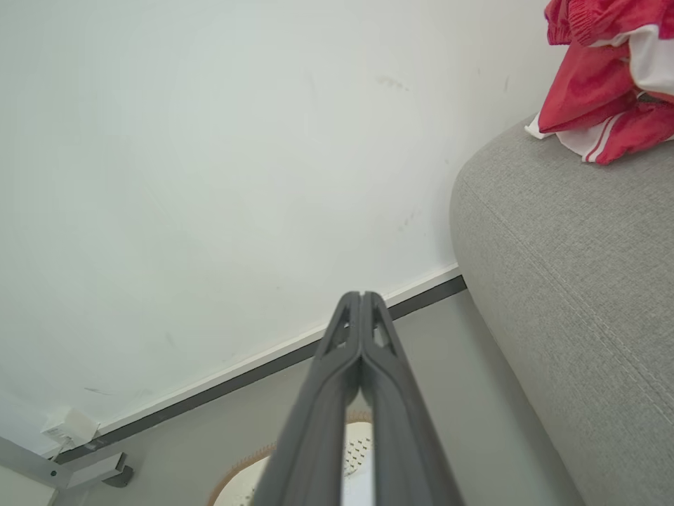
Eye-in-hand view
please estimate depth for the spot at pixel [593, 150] Close to 27.5 cm.
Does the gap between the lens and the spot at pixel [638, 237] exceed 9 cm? Yes.
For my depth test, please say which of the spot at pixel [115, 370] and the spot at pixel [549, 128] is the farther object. It's the spot at pixel [115, 370].
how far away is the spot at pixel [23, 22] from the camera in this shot The camera is 47.0 cm from the spot at pixel [23, 22].
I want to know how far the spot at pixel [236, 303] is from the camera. The spot at pixel [236, 303] sits about 72.6 cm away.
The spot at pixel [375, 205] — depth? The depth is 62.4 cm.
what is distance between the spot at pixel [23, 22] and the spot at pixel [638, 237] I get 72.7 cm.
